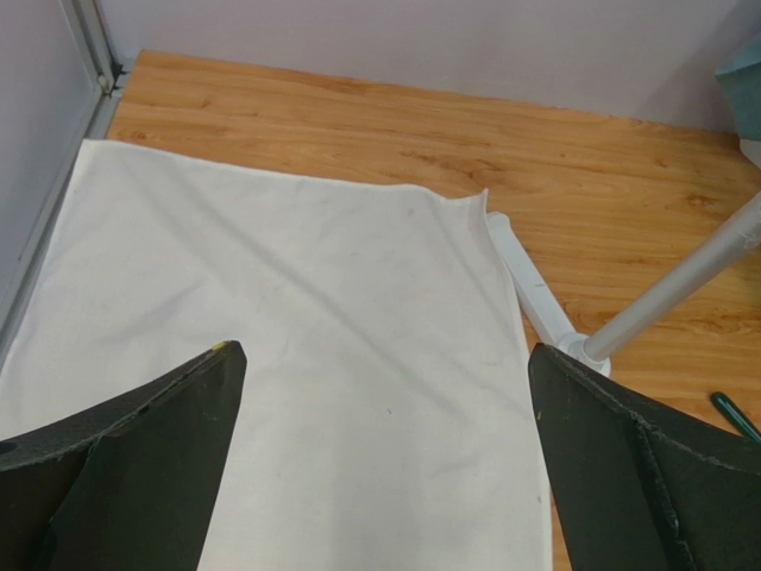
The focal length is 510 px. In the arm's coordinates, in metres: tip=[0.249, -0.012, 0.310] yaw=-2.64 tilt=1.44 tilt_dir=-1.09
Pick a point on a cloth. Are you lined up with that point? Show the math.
Cloth: at (344, 274)
Spot straight below the gripper: (326, 515)
Error right in the image ~ 0.001 m
Error up in the image ~ 0.229 m
Image right, in the arm's axes = (cos(yaw), sin(yaw)) = (cos(-2.64), sin(-2.64)) = (-0.877, -0.481)
Image up, in the arm's axes = (-sin(yaw), cos(yaw)) = (0.481, -0.877)
Move = error right * image right + error up * image up = 0.001 * (-0.877, -0.481) + 0.229 * (0.481, -0.877) = (0.109, -0.201) m
Target = tip + move = (0.249, -0.012) + (0.109, -0.201) = (0.358, -0.213) m
Length of the move = sqrt(0.109**2 + (-0.201)**2) = 0.229 m
Lined up (within 0.02 m)? 0.229 >= 0.02, so no
